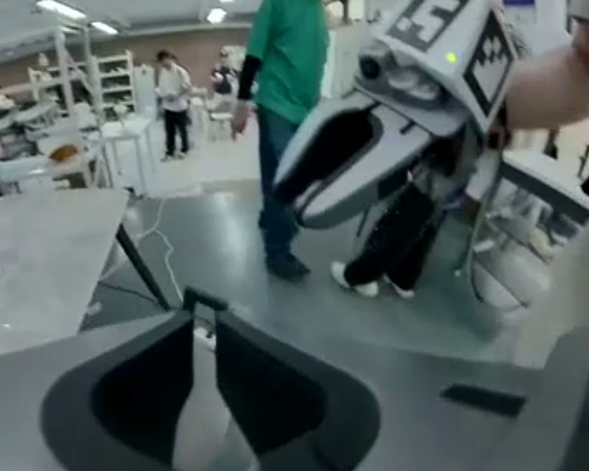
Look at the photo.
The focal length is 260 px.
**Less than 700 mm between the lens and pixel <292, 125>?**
No.

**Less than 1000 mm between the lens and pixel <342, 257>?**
No.

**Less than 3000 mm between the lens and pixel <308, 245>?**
Yes.

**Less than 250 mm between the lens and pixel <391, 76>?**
Yes.

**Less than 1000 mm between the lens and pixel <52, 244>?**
Yes.

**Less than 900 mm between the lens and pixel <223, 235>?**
No.

